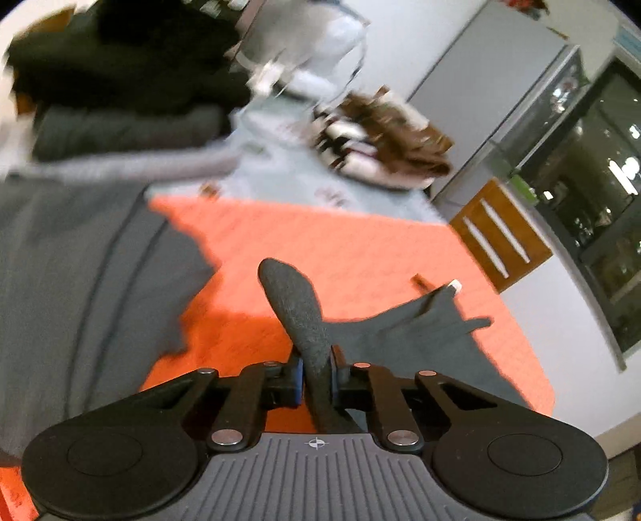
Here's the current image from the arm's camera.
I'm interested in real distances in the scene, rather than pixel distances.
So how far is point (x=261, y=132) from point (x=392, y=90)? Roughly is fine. 111 centimetres
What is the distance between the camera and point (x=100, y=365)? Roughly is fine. 14 centimetres
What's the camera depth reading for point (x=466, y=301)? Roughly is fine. 48 centimetres
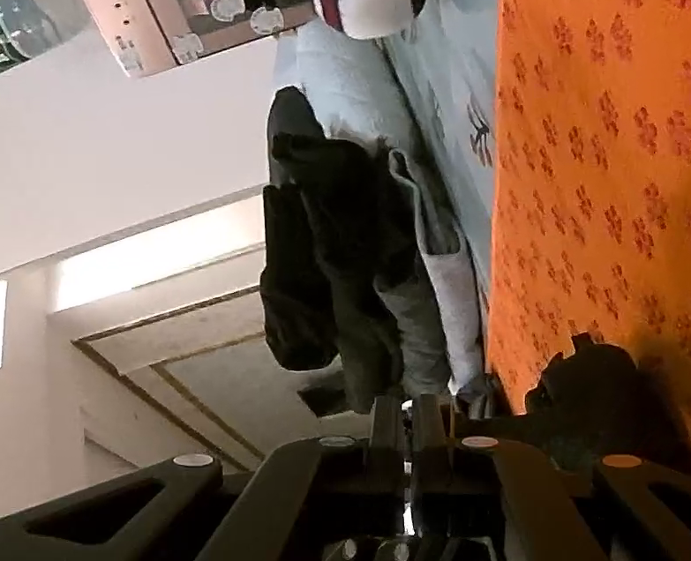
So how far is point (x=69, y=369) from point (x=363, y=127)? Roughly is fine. 320 centimetres
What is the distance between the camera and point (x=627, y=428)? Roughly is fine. 16 centimetres
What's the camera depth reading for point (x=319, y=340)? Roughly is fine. 64 centimetres
